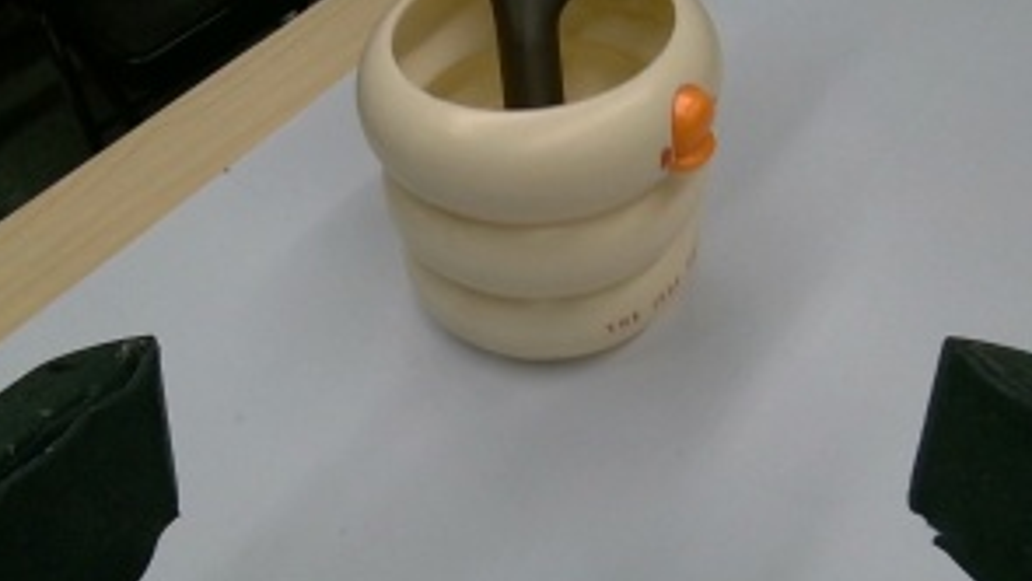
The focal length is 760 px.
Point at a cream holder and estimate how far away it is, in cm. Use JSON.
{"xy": [543, 197], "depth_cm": 19.3}
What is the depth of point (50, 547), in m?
0.07
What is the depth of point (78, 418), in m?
0.07
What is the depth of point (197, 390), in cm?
27.2
